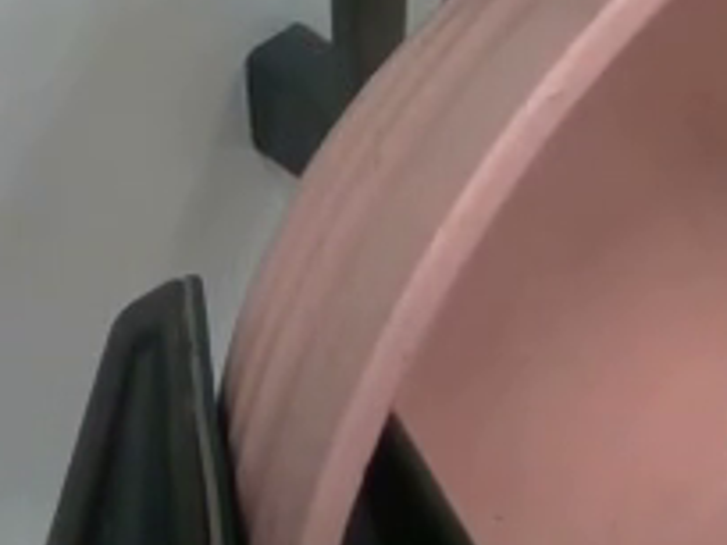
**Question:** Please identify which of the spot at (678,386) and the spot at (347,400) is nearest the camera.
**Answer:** the spot at (347,400)

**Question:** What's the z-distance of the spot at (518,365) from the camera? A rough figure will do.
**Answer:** 6 inches

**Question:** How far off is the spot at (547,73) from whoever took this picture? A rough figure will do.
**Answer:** 3 inches

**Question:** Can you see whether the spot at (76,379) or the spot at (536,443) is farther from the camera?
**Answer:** the spot at (76,379)

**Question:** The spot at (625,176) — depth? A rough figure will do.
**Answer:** 6 inches

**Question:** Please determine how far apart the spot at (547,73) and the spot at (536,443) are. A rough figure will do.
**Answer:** 4 inches

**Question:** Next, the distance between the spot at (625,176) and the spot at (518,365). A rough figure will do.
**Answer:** 1 inch

